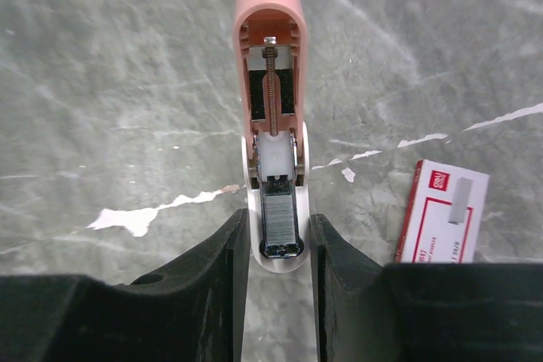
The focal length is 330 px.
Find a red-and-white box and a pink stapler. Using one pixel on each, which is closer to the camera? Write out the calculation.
Red-and-white box: at (439, 235), depth ≈ 17.8 cm
Pink stapler: at (270, 29), depth ≈ 9.5 cm
Compare the depths: 9.5 < 17.8
Closer: pink stapler
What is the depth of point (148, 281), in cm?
7.2
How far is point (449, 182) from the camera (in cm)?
17.9
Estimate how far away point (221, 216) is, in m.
0.188
